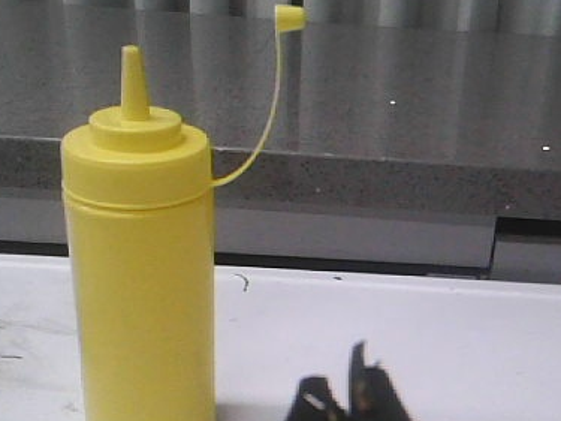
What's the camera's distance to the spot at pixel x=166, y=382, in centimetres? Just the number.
33.9
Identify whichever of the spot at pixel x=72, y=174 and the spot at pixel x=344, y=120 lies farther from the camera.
spot at pixel x=344, y=120
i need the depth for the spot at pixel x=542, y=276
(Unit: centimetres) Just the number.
56.0
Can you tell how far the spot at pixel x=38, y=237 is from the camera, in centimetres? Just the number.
58.4
